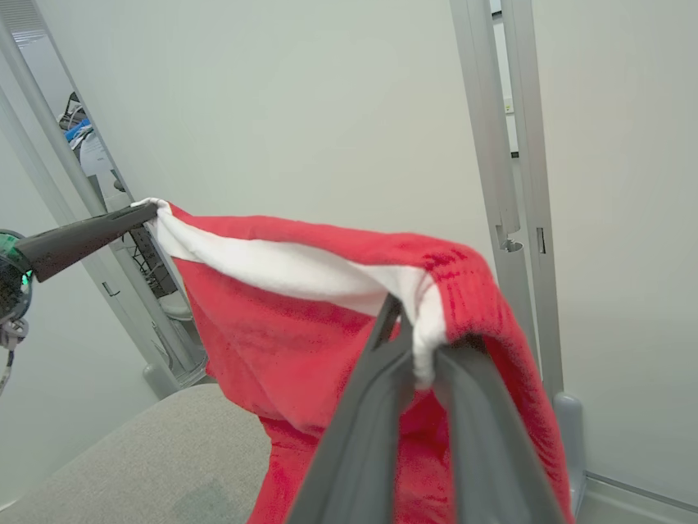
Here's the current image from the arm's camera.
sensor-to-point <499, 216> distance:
19.5 inches
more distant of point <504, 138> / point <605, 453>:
Point <605, 453>
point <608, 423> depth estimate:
20.8 inches
